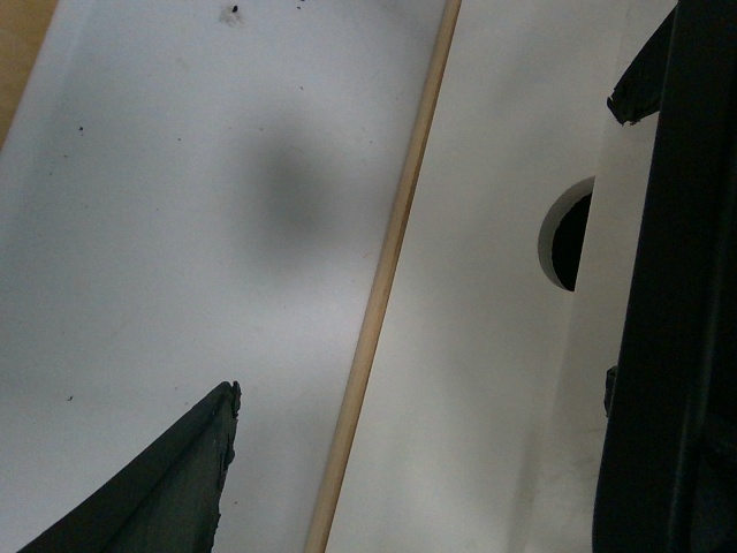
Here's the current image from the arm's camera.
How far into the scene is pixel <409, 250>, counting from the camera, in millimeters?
228 millimeters.
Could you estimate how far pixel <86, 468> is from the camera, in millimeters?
171 millimeters.
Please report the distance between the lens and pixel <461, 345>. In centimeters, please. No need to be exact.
18 centimeters.
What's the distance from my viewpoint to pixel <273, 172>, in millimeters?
215 millimeters.
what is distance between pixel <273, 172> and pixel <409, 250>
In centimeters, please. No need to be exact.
8 centimeters.
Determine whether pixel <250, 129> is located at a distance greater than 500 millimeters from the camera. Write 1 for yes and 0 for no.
0
